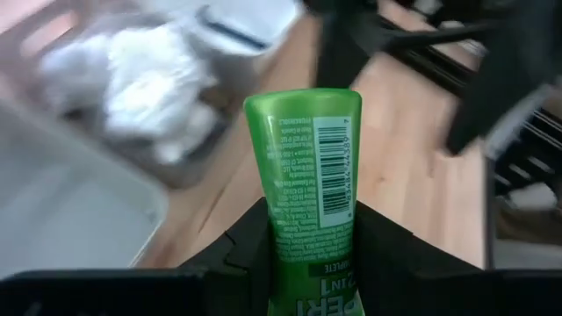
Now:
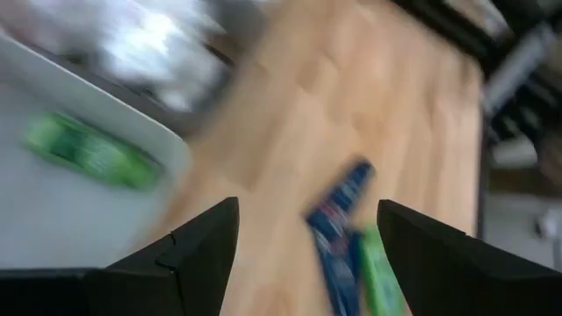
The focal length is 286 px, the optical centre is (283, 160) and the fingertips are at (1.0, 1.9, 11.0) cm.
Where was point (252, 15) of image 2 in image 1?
[243, 73]
